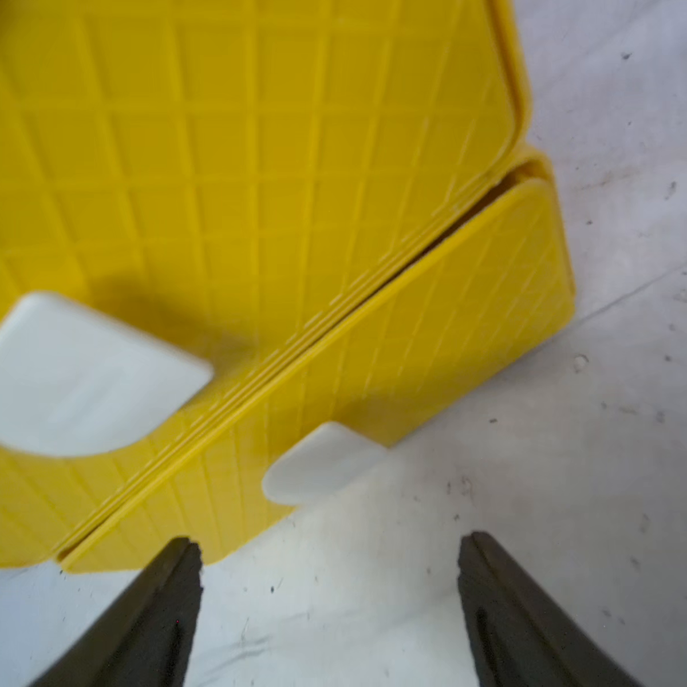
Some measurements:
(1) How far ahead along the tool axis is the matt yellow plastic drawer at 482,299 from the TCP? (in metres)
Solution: approx. 0.032 meters
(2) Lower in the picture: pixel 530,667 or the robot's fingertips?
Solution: pixel 530,667
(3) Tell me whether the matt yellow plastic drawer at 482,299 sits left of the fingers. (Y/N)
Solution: N
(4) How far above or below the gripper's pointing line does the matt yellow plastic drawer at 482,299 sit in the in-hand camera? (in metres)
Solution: 0.051 meters up
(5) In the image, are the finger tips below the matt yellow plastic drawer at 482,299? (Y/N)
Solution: Y
